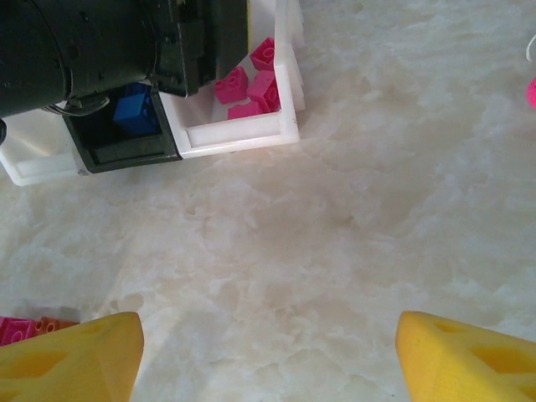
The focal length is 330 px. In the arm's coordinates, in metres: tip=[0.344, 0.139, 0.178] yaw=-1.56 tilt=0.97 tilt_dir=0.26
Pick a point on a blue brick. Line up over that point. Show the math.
Blue brick: pixel (132, 110)
Spot straight below the gripper: (351, 355)
Gap right in the image ≈ -0.207 m
Gap up in the image ≈ 0.257 m
Image right, in the arm's axes = (cos(yaw), sin(yaw)) = (cos(-1.56), sin(-1.56)) = (0.011, -1.000)
Image up, in the arm's axes = (-sin(yaw), cos(yaw)) = (1.000, 0.011)
Move = gap right · image right + gap up · image up = -0.207 · (0.011, -1.000) + 0.257 · (1.000, 0.011) = (0.255, 0.210) m
New position = tip + move = (0.344, 0.139) + (0.255, 0.210) = (0.599, 0.349) m
Length of the move = √(0.255² + 0.210²) = 0.330 m
Lined up to begin with (within 0.02 m)? 0.330 ≥ 0.02, so no
